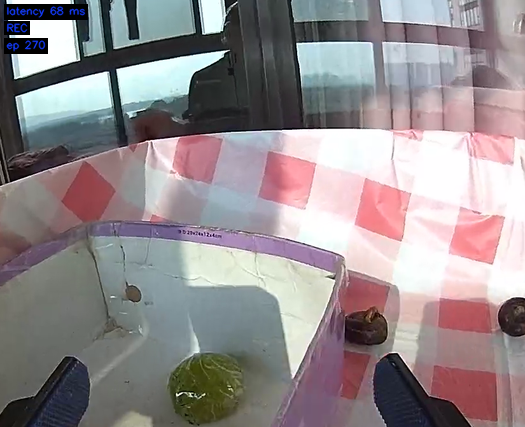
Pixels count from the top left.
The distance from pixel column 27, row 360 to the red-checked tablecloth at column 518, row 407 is 41.2 centimetres.
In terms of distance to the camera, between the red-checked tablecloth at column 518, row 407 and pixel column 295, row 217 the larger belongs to pixel column 295, row 217.
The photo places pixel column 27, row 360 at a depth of 28.2 centimetres.
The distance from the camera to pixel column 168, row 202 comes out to 46.7 centimetres.
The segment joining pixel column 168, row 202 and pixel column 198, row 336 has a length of 19.3 centimetres.
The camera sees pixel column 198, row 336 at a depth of 32.9 centimetres.
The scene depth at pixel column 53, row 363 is 30.7 centimetres.
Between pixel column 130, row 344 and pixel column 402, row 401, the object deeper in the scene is pixel column 130, row 344.
